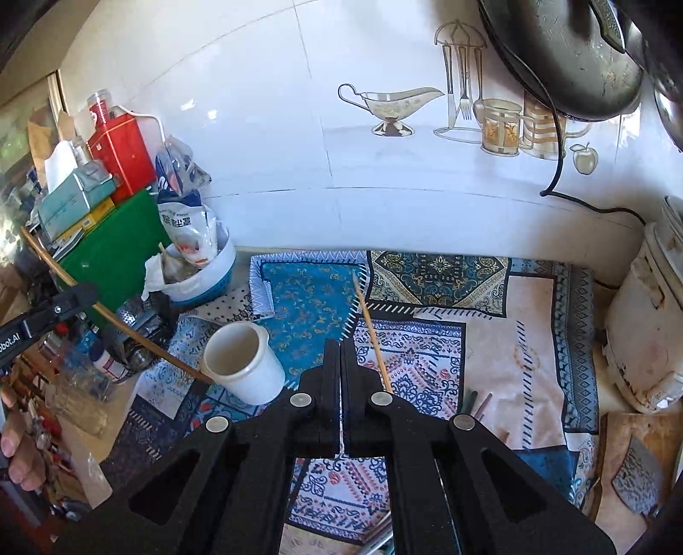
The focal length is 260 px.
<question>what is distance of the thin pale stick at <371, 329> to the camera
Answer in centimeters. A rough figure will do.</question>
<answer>39 cm.</answer>
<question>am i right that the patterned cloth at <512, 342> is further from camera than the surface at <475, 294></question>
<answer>Nope.</answer>
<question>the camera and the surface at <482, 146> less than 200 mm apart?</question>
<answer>Nope.</answer>
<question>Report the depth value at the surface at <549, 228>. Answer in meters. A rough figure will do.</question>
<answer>0.30 m.</answer>
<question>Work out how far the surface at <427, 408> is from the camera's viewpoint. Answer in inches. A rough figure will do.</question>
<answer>11 in.</answer>
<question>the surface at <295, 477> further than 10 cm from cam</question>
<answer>Yep.</answer>
